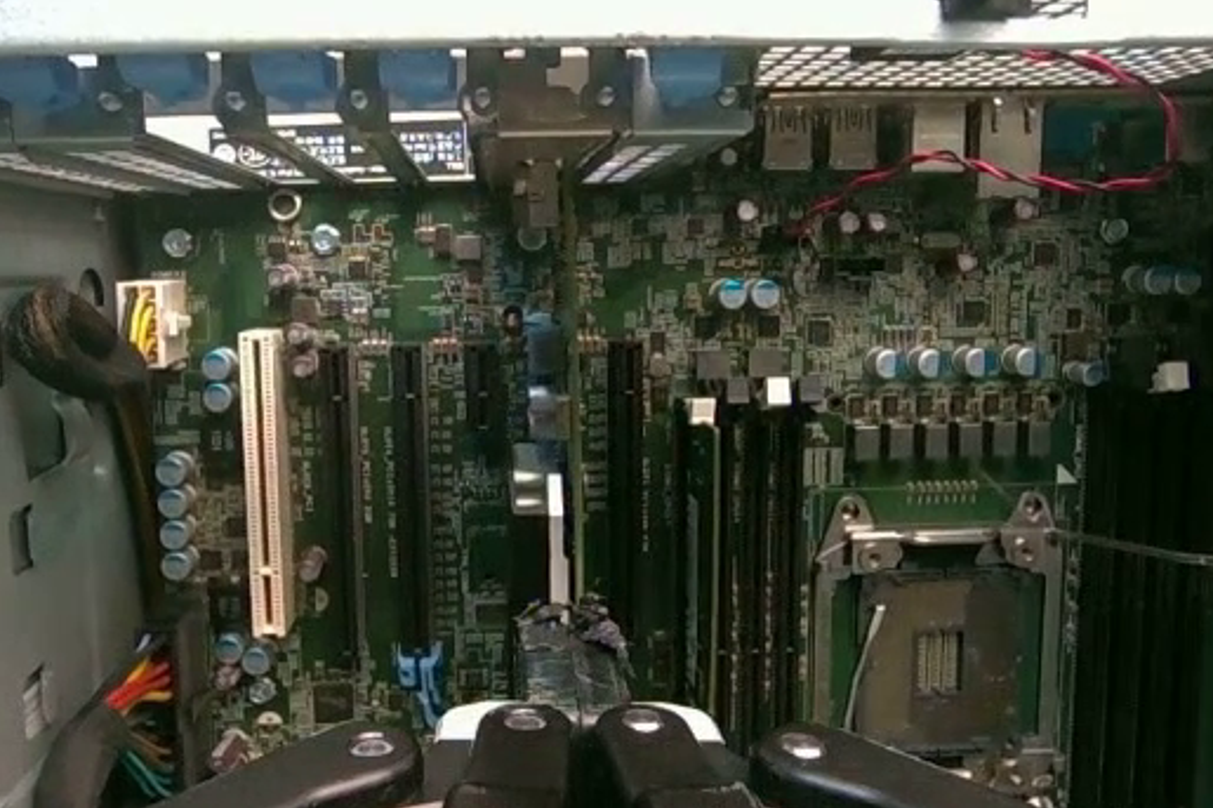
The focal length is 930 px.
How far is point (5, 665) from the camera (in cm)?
20.0
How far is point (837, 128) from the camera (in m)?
0.248
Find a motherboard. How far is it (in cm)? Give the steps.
Location: (761, 427)
Edges: (155, 427), (1085, 452)
Apparent size = sqrt((1085 - 155)**2 + (452 - 427)**2) = 930 px
Real size ~ 27.4 cm
Distance = focal length * real size / apparent size = 930 * 27.4 / 930 = 27.4 cm
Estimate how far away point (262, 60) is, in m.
0.138
